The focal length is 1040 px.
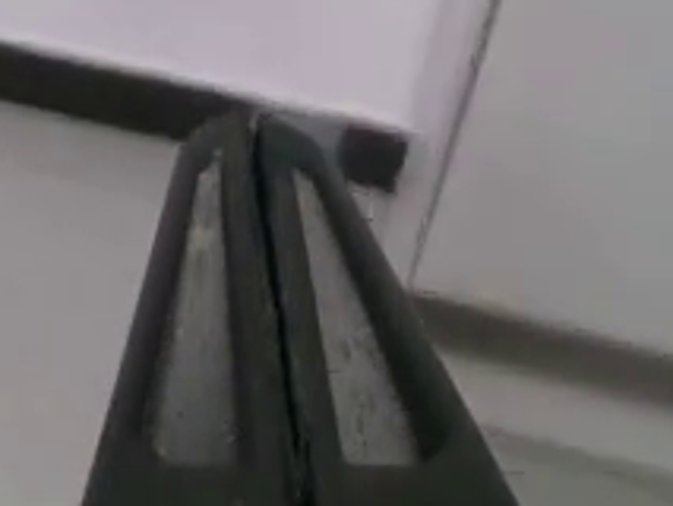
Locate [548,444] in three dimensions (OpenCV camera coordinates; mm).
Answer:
(141, 132, 753)

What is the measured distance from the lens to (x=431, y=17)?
2.576 feet

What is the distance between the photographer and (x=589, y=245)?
2.050 ft

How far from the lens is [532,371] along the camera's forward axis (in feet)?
2.518

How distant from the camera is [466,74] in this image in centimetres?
55.3

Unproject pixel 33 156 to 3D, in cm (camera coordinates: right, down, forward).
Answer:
(-25.5, -8.0, 82.3)

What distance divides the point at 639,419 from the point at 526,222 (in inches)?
8.78

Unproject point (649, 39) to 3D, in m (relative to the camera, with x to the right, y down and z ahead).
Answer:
(0.149, -0.105, 0.526)

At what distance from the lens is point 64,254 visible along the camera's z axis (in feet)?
2.540

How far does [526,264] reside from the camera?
0.639 m

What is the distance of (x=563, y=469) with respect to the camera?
74.3 cm

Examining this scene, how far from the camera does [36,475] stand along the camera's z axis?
66.1 cm

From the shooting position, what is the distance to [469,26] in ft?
1.755
